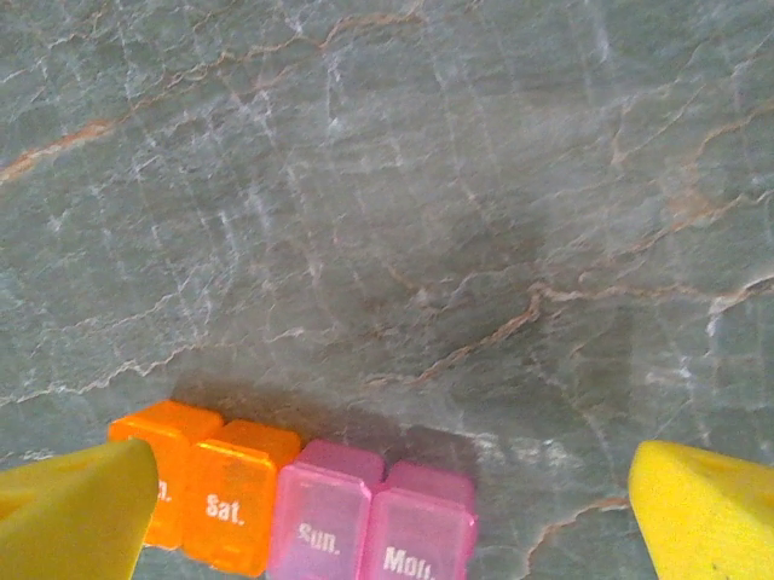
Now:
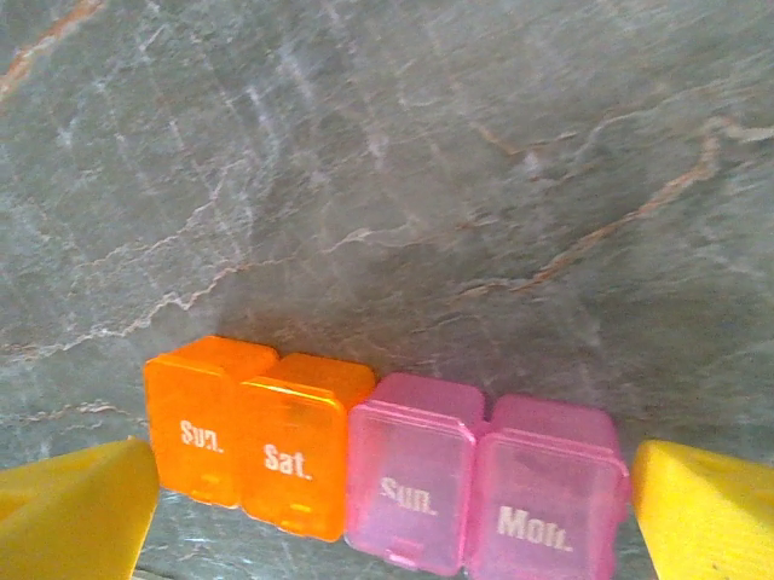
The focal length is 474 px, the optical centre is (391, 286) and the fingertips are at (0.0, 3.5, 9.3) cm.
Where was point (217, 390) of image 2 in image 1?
[172, 449]
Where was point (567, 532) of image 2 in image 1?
[433, 566]
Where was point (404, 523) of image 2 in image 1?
[314, 561]
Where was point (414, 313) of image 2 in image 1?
[332, 395]
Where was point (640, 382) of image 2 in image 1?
[489, 457]
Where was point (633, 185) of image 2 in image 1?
[488, 319]
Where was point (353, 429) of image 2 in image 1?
[281, 484]
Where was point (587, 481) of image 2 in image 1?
[449, 529]
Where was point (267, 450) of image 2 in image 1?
[210, 499]
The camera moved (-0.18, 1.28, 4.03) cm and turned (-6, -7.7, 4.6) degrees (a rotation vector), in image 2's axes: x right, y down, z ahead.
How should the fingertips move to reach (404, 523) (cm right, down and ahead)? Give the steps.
In image 1: (314, 561)
Lens distortion: small
Corrected for the turn = (314, 561) rotated by (6, 7.7, -4.6) degrees = (400, 498)
Parallax in y = 498 - 523 = -25 px
Pixels from centre = 498 - 286 = 212 px
Depth = (focal length * move down - pixels from centre * move ahead) / parallax = (474 * 1.28 - 212 * 4.03) / (-25) = (606.72 - 854.36) / (-25) = -247.64 / (-25) = 9.9 cm
Right of the camera = (x - centre x) * depth / focal length = (404 - 391) * 9.9 / 474 = 0.3 cm
Down from the camera = (y - centre y) * depth / focal length = (523 - 286) * 9.9 / 474 = 5.0 cm
From the fingertips = (right, down, depth) - fingertips = (0.3, 5.0, 9.9) - (0.0, 3.5, 9.3) = (0.3, 1.5, 0.6) cm
Would closing now pinch that exact spot? maybe
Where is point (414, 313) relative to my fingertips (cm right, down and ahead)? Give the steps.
In image 1: (332, 395)
Lens distortion: small
Corrected for the turn = (332, 395) rotated by (6, 7.7, -4.6) degrees = (403, 345)
Parallax in y = 345 - 313 = 32 px
Pixels from centre = 345 - 286 = 59 px
Depth = (focal length * move down - pixels from centre * move ahead) / parallax = (474 * 1.28 - 59 * 4.03) / 32 = (606.72 - 237.77) / 32 = 368.95 / 32 = 11.5 cm
Right of the camera = (x - centre x) * depth / focal length = (414 - 391) * 11.5 / 474 = 0.6 cm
Down from the camera = (y - centre y) * depth / focal length = (313 - 286) * 11.5 / 474 = 0.7 cm
From the fingertips = (right, down, depth) - fingertips = (0.6, 0.7, 11.5) - (0.0, 3.5, 9.3) = (0.6, -2.8, 2.2) cm
Would closing now pinch that exact spot? no
